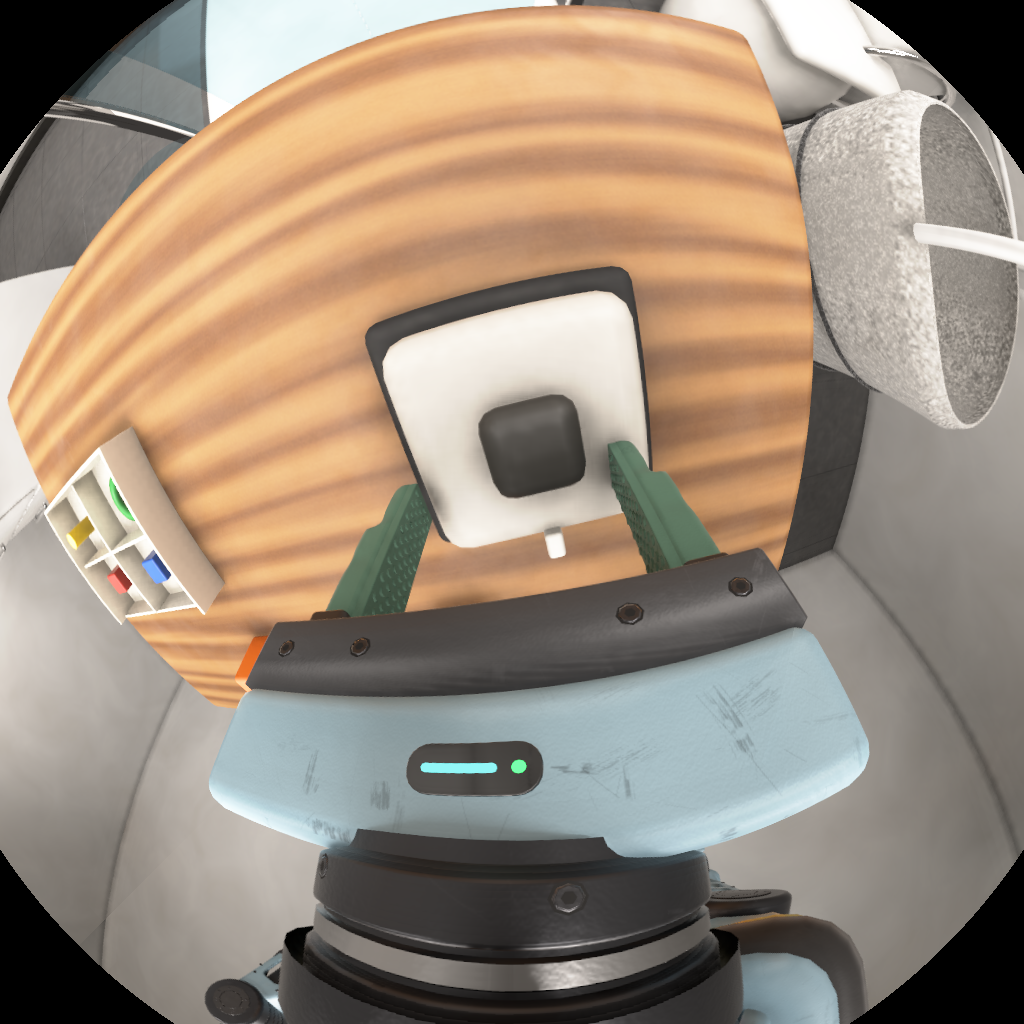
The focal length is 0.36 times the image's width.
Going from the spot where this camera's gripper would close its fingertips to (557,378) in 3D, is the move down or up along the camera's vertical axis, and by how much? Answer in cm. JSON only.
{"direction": "up", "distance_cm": 3.6}

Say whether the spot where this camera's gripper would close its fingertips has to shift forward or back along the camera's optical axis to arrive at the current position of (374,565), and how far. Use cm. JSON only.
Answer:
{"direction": "back", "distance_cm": 4.3}

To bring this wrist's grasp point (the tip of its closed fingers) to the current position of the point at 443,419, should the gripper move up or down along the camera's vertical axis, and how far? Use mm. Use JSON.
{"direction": "up", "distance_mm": 22}

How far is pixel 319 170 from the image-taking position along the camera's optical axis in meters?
0.100

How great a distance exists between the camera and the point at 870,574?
110.7 cm

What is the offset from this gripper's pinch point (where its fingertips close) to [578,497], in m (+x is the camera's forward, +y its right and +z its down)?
(0.002, 0.027, 0.006)

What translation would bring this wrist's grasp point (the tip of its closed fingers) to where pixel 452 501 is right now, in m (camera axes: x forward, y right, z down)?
(0.000, -0.026, 0.008)

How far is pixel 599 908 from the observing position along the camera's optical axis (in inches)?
0.80

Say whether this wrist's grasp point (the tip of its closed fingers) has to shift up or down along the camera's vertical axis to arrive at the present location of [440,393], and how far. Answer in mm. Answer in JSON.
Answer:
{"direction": "up", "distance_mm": 31}

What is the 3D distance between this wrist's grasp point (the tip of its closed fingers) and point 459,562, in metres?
0.088

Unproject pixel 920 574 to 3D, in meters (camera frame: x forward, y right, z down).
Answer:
(0.791, 1.606, 0.246)

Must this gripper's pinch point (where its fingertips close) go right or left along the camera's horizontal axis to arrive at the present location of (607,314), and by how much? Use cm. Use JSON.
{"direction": "right", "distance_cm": 3.3}

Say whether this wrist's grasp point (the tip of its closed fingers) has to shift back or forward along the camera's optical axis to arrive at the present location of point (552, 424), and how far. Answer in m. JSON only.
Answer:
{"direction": "back", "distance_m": 0.032}

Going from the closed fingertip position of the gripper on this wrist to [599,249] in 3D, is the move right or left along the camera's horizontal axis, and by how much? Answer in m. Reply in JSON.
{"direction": "right", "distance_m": 0.038}

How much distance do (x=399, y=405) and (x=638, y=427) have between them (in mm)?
94

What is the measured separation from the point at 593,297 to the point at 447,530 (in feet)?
0.376

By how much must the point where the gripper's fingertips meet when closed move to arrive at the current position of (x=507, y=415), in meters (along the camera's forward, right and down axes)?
(-0.032, -0.003, -0.020)

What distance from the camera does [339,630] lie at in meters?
0.069

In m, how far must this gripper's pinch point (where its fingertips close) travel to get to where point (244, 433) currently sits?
0.155

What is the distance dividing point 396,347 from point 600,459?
9.1 centimetres
